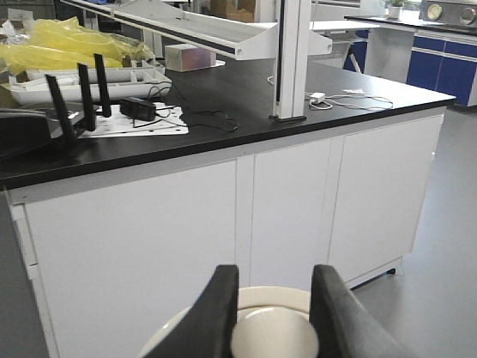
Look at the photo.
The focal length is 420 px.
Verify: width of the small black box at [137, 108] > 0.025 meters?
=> Yes
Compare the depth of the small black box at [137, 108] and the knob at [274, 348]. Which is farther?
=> small black box
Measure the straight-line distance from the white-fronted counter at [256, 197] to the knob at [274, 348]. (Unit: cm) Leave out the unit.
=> 114.0
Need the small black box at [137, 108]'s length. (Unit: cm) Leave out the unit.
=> 10.1
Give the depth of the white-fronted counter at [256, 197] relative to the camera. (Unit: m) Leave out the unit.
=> 1.231
